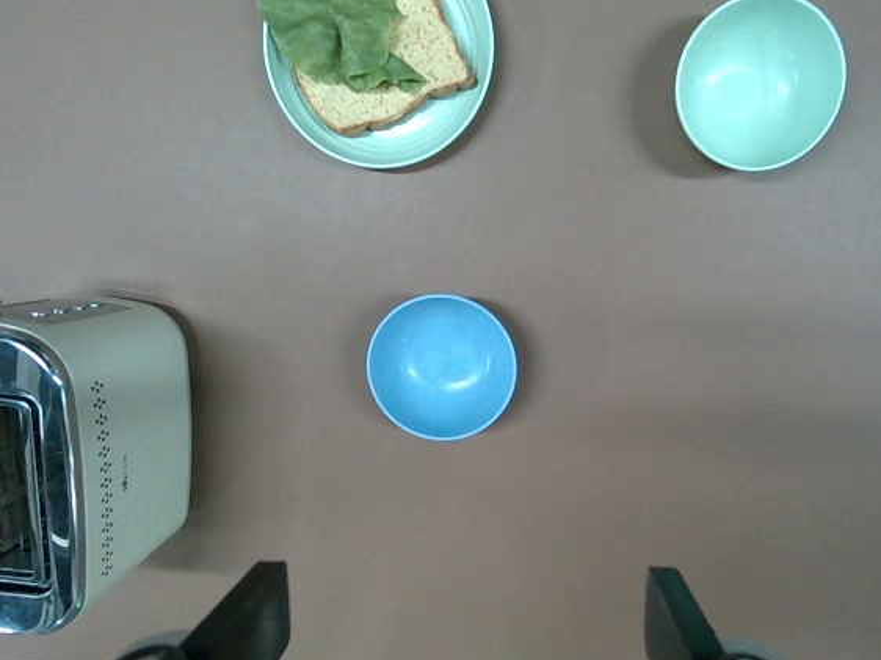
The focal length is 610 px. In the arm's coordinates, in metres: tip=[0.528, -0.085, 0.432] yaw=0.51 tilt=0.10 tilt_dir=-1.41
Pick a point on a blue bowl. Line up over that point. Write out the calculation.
Blue bowl: at (441, 362)
Going straight down, the gripper lands at: (510, 357)
Error right in the picture ~ -0.068 m
Error up in the picture ~ -0.009 m
Picture right, in the arm's axes = (cos(yaw), sin(yaw)) = (cos(0.51), sin(0.51)) = (0.873, 0.488)
Picture up, in the arm's axes = (-sin(yaw), cos(yaw)) = (-0.488, 0.873)
Move = error right * picture right + error up * picture up = -0.068 * (0.873, 0.488) + (-0.009) * (-0.488, 0.873) = (-0.055, -0.041) m
Target = tip + move = (0.528, -0.085) + (-0.055, -0.041) = (0.473, -0.126) m
Distance to move = sqrt((-0.055)**2 + (-0.041)**2) = 0.069 m
Lined up before moving (within 0.02 m)? 0.069 >= 0.02, so no
